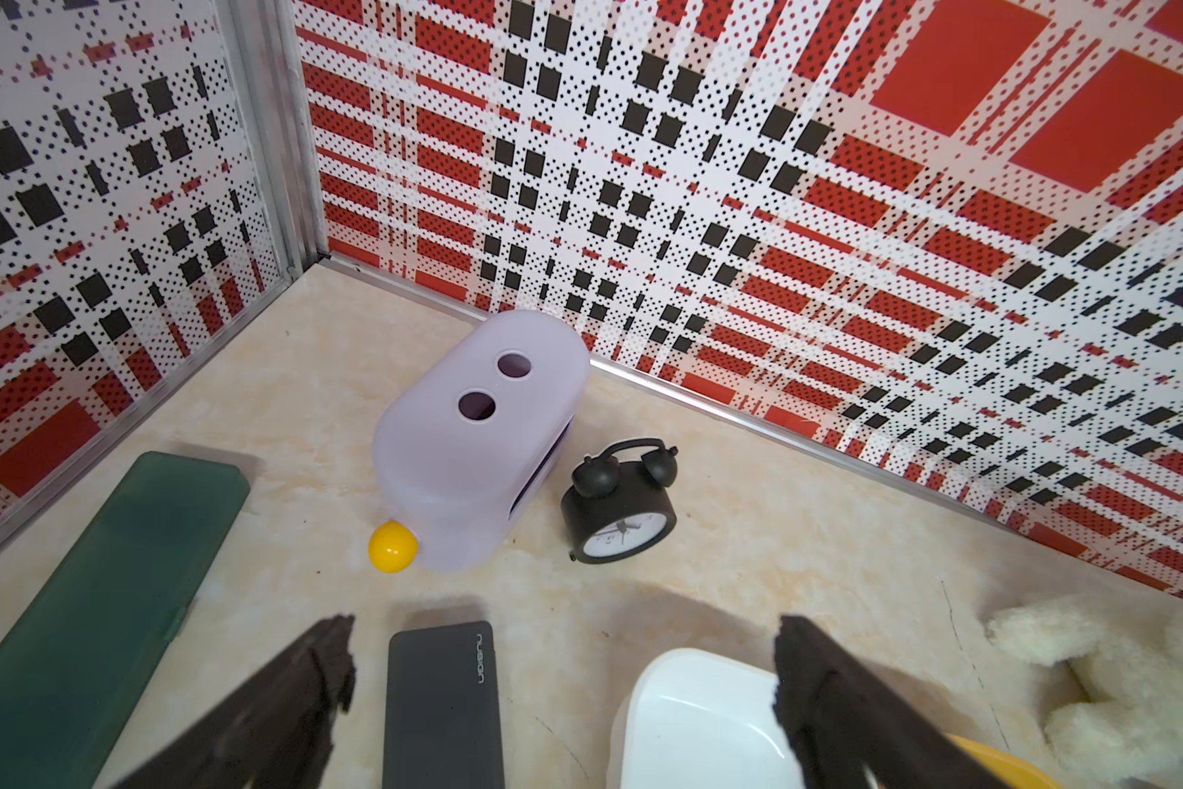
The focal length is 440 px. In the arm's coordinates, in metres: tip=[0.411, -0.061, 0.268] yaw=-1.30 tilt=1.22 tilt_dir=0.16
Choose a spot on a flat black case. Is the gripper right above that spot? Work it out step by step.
Flat black case: at (444, 705)
Where the gripper would land: (450, 753)
Gap right in the image: about -0.007 m
Gap up in the image: about 0.023 m
Image right, in the arm's axes = (cos(yaw), sin(yaw)) = (cos(-1.30), sin(-1.30)) = (0.267, -0.964)
Image up, in the arm's axes = (-sin(yaw), cos(yaw)) = (0.964, 0.267)
Move = gap right * image right + gap up * image up = -0.007 * (0.267, -0.964) + 0.023 * (0.964, 0.267) = (0.020, 0.013) m
Target = tip + move = (0.411, -0.061) + (0.020, 0.013) = (0.431, -0.048) m
Distance to move = sqrt(0.020^2 + 0.013^2) = 0.024 m
Lined up (within 0.02 m)? 0.024 >= 0.02, so no
